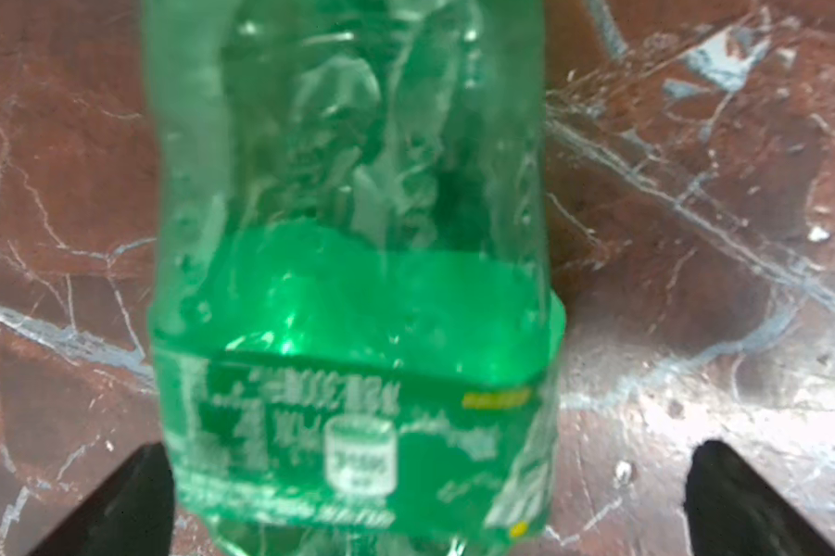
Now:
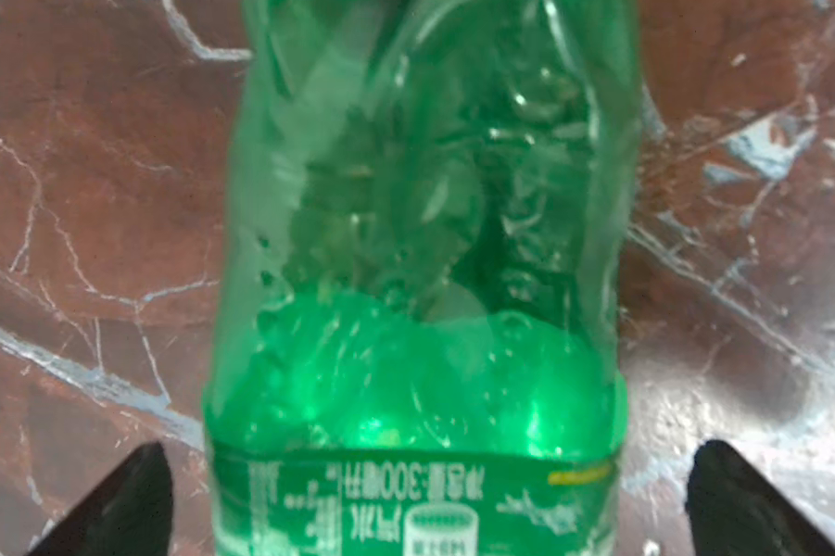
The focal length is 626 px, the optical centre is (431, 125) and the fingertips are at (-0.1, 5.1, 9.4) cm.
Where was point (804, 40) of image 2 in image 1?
out of view
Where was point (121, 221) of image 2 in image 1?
[91, 174]
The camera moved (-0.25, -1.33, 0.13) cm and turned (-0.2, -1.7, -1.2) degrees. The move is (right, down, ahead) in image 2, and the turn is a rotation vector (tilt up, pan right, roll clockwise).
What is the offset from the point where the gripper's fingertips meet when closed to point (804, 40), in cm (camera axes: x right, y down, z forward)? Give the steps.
Match in image 1: out of view, so can't triangulate
Estimated depth ≈ 10.0 cm
Right of the camera = (x - centre x) · depth / focal length = (804 - 431) · 10.0 / 626 = 6.0 cm
Down from the camera = (y - centre y) · depth / focal length = (40 - 125) · 10.0 / 626 = -1.4 cm
Offset = (right, down, depth) - fingertips = (6.0, -1.4, 10.0) - (-0.1, 5.1, 9.4) = (6.1, -6.5, 0.6) cm
If I closed now, would that point be between the fingertips? no
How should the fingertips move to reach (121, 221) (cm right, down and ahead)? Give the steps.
Match in image 1: (91, 174)
Lens distortion: small
With the camera's turn undone = (91, 174) rotated by (0.2, 1.7, 1.2) degrees = (114, 164)
Disparity in y = 164 - 221 = -57 px
Pixels from centre = 164 - 125 = 39 px
Depth = (focal length · move down - pixels from centre · move ahead) / disparity = (626 · (-1.33) - 39 · 0.13) / (-57) = (-832.58 - 5.07) / (-57) = -837.65 / (-57) = 14.7 cm
Right of the camera ≈ -7.3 cm
Down from the camera ≈ 2.1 cm
Offset = (right, down, depth) - fingertips = (-7.3, 2.1, 14.7) - (-0.1, 5.1, 9.4) = (-7.2, -3.0, 5.3) cm
If I closed now, would that point be between the fingertips? no
